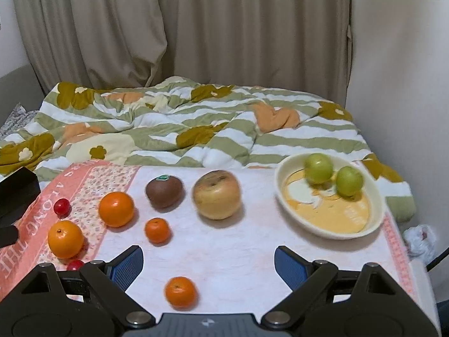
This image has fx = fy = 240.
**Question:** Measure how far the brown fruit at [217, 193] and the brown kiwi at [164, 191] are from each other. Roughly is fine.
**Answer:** ~9 cm

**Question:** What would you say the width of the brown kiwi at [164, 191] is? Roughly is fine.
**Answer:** ~6 cm

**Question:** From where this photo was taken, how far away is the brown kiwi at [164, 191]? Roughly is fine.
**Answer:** ~36 cm

